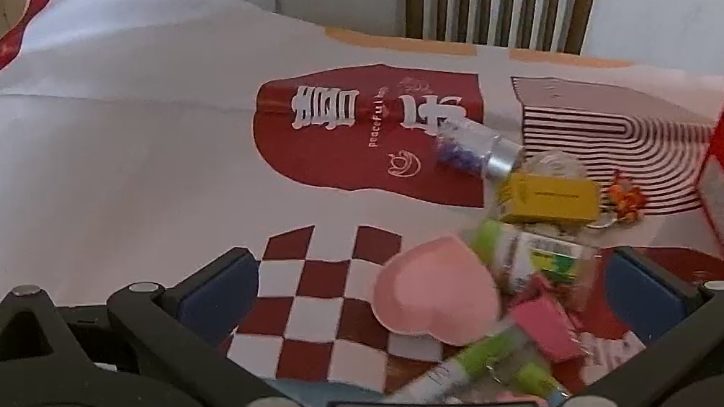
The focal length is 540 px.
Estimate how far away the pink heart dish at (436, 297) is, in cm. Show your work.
Actual size ≈ 7.4 cm
Opposite edges: (380, 323), (491, 272)
Size in pixels = √((491 - 380)² + (323 - 272)²) = 122 px
Depth = focal length · actual size / size in pixels = 540 · 7.4 / 122 = 32.8 cm
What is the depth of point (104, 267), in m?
0.33
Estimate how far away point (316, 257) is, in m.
0.35
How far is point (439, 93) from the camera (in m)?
0.55
